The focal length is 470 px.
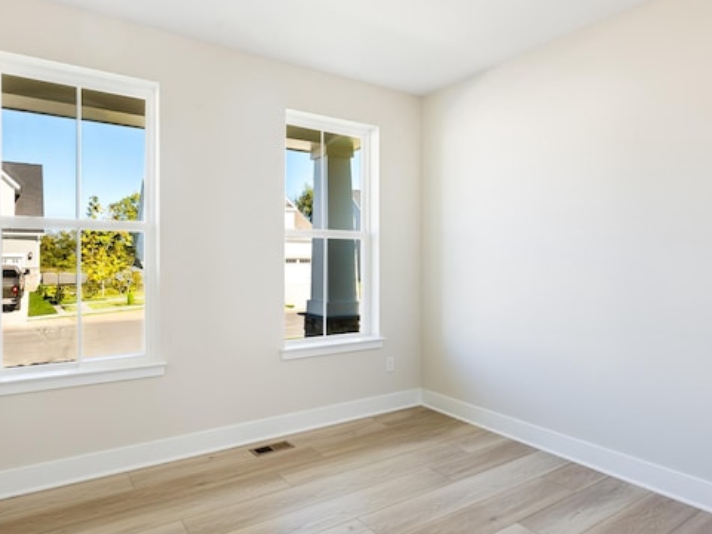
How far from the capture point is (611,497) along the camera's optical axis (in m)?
2.43

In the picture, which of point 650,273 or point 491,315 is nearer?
point 650,273

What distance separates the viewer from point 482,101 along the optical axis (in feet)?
11.4

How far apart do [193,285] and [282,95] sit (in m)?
1.43

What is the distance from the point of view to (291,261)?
11.1 feet

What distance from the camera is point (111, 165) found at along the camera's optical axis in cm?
271

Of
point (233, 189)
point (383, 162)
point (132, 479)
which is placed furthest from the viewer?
point (383, 162)

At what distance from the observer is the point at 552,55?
3041 millimetres

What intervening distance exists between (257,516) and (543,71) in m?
3.09

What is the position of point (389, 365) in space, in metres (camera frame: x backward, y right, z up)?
(-3.78, 0.26, -0.80)

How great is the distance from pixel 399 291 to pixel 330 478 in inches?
66.2

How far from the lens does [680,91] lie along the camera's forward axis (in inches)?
97.3

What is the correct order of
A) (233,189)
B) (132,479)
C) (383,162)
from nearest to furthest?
(132,479)
(233,189)
(383,162)

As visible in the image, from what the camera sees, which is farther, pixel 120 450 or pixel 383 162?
pixel 383 162

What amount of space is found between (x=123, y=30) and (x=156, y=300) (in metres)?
1.56

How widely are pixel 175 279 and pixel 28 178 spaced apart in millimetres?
932

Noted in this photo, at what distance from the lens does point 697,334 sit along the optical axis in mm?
2392

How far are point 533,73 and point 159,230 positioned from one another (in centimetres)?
258

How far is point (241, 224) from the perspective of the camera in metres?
3.04

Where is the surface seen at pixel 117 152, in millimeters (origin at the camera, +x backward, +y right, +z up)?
(-2733, -1415, 680)

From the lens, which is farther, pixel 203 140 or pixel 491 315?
pixel 491 315

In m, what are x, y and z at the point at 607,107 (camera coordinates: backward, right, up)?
(-2.76, 1.42, 0.90)

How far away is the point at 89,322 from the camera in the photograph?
262 cm
